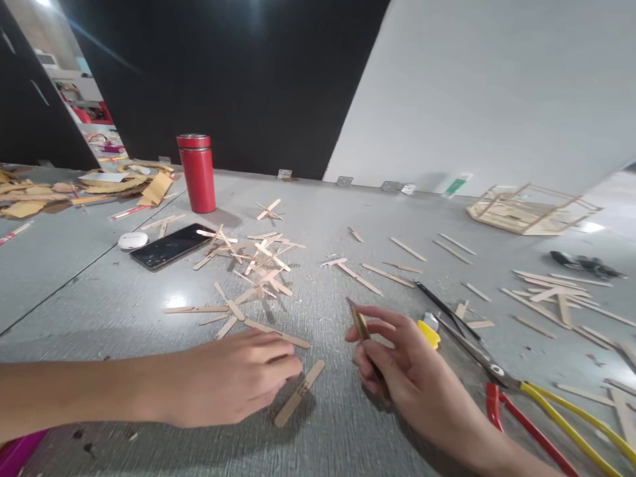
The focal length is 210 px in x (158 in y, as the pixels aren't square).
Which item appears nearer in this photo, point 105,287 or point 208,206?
point 105,287

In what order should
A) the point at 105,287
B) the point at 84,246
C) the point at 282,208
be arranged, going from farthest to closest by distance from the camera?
1. the point at 282,208
2. the point at 84,246
3. the point at 105,287

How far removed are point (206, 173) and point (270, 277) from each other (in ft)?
1.092

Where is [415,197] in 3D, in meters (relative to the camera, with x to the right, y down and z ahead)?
(0.313, -0.188, 0.867)

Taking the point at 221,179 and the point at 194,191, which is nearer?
the point at 194,191

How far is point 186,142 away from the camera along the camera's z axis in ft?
1.180

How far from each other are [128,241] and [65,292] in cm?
14.4

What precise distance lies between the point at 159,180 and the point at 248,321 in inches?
22.26

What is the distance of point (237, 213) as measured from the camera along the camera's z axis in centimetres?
52.6

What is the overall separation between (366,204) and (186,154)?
21.50 inches

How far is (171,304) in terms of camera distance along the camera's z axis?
27.0 centimetres

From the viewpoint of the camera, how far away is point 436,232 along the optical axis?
0.652m

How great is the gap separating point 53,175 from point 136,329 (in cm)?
75.3

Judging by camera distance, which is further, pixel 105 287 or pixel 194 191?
pixel 194 191

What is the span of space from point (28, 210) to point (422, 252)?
0.906m

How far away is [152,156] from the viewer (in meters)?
0.703

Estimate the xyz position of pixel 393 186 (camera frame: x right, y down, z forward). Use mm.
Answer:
(248, -242, 869)

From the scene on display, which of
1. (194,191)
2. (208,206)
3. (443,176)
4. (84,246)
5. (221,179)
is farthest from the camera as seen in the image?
(443,176)

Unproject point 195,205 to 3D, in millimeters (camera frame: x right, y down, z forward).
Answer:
(-297, -110, 469)

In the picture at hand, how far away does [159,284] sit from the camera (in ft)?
0.963

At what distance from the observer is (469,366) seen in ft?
1.121

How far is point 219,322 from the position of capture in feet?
0.903

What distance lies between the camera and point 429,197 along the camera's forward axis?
2.910ft
